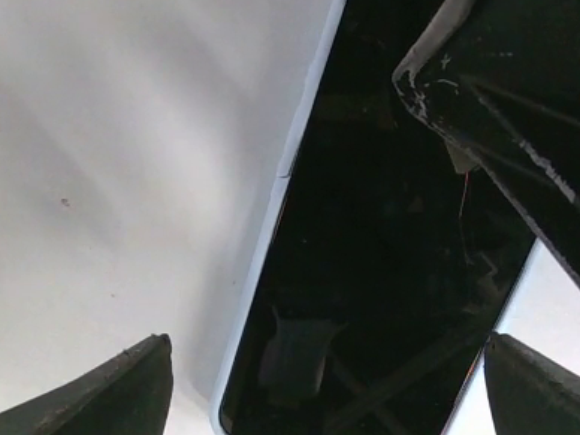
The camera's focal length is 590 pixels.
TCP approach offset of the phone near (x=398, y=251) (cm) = 2
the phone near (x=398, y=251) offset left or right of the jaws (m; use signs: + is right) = +0.02
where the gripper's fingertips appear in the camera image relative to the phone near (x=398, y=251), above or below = below
